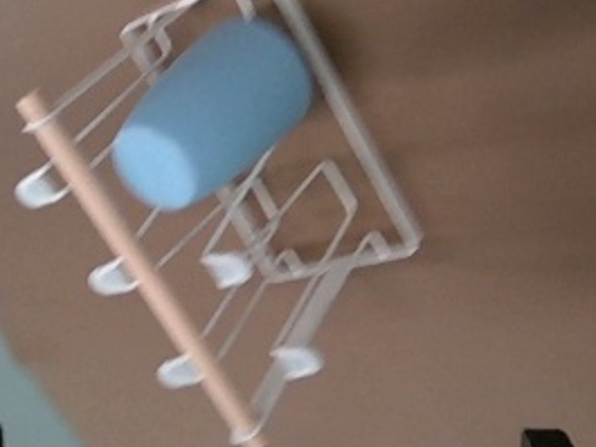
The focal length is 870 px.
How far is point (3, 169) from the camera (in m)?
0.757
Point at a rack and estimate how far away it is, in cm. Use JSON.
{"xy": [318, 214], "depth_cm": 64.7}
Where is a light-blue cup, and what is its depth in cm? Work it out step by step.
Location: (237, 90)
Opposite edges: (168, 73), (255, 160)
Apparent size = √((255 − 168)² + (160 − 73)²) = 123 px
Real size ≈ 7.2 cm
Depth = focal length × real size ÷ apparent size = 870 × 7.2 ÷ 123 = 50.9 cm
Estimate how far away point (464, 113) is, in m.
0.554
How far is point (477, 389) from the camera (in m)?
0.681
